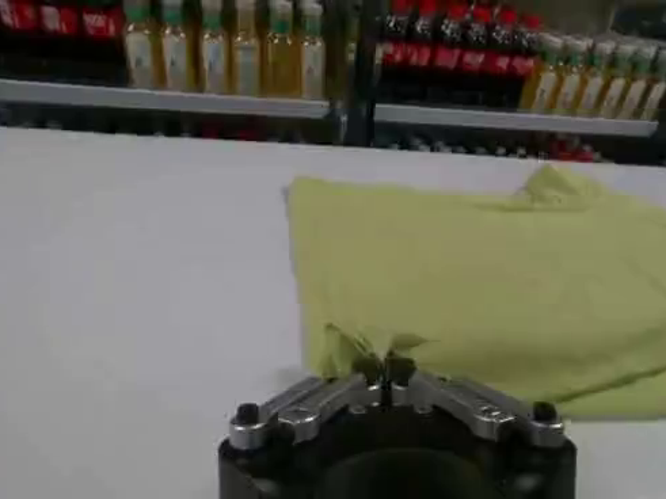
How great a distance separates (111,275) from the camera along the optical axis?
31.9 centimetres

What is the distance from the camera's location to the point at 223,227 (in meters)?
0.395

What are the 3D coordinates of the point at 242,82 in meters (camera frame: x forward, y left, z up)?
(1.025, 0.204, 0.378)

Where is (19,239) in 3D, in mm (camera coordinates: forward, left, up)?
(346, 235, 7)

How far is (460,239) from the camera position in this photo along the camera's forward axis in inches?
16.31

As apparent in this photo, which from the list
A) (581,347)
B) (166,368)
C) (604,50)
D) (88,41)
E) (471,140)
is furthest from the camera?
(471,140)

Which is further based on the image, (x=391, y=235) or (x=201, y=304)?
(x=391, y=235)

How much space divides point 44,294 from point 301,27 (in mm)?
904

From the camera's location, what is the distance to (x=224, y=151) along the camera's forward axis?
54.4 centimetres

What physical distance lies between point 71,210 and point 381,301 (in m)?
0.275

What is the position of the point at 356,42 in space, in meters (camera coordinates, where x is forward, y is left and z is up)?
(0.928, -0.049, 0.428)

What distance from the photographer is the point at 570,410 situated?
25.3 centimetres

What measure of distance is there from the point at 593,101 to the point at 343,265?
120.3cm

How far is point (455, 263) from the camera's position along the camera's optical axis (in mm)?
376

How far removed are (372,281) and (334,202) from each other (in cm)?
13.0

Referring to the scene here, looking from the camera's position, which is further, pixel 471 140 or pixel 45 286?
pixel 471 140

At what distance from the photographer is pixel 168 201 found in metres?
0.423

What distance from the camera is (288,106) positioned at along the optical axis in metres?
1.042

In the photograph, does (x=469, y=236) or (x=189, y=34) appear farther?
(x=189, y=34)

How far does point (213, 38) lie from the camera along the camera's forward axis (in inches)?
38.36

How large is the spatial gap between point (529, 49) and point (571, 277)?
97.0 centimetres

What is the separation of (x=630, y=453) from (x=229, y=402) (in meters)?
0.218

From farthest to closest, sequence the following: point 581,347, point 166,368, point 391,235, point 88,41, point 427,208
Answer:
point 88,41
point 427,208
point 391,235
point 581,347
point 166,368
